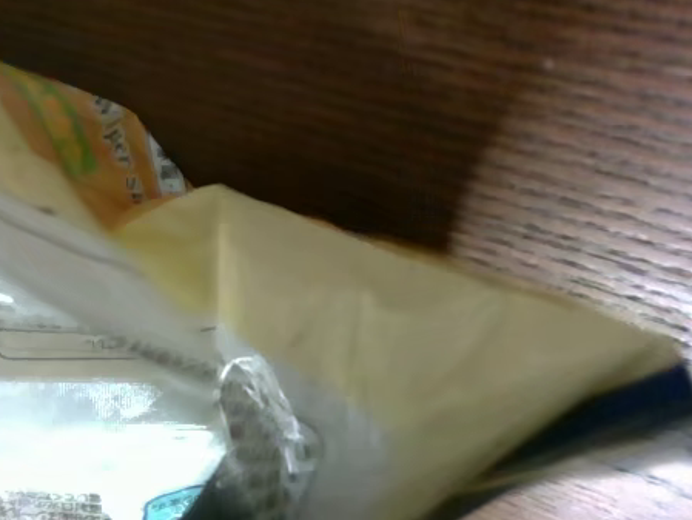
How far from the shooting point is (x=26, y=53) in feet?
0.29

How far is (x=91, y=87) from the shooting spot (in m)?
0.09

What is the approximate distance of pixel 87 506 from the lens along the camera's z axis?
9.4 cm

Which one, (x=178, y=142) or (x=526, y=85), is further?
(x=178, y=142)

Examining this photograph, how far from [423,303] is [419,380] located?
0.038ft

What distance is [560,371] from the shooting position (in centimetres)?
7.7

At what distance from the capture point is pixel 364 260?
0.258ft

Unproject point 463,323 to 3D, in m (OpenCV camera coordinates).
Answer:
(0.017, 0.009, 0.077)

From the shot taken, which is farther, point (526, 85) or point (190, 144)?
point (190, 144)

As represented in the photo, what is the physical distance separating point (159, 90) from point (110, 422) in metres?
0.06

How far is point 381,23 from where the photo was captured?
0.224ft

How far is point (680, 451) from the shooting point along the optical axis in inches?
3.58

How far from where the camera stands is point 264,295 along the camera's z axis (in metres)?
0.07

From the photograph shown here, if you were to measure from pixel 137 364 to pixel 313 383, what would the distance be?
0.092 feet

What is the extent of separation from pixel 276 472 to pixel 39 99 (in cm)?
7.1

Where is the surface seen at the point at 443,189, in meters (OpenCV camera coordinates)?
(0.015, -0.011, 0.078)

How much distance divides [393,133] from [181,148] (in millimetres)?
40

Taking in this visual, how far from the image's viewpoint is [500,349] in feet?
0.25

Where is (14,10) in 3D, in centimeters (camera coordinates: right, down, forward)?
(-6.0, -4.5, 8.4)
